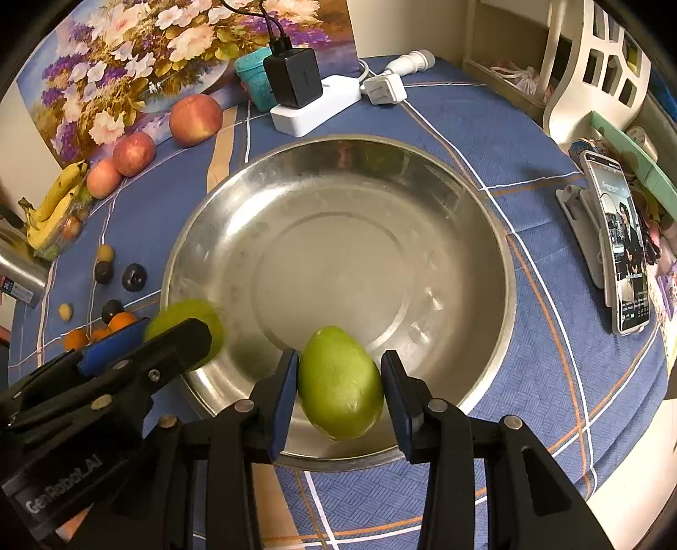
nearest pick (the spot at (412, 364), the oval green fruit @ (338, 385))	oval green fruit @ (338, 385)
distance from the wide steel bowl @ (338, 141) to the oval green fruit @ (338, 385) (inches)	7.2
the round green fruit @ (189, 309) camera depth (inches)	4.8
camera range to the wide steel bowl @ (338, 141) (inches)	7.4
